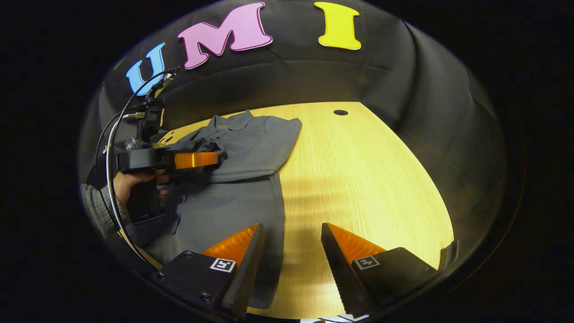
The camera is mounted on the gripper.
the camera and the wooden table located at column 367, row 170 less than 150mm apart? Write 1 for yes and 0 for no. 0
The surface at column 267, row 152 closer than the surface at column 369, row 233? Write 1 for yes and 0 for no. 0
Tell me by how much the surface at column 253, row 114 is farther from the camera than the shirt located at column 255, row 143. 212mm
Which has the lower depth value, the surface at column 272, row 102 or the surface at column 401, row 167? The surface at column 401, row 167
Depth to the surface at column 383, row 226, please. 161mm
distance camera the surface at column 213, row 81 430mm
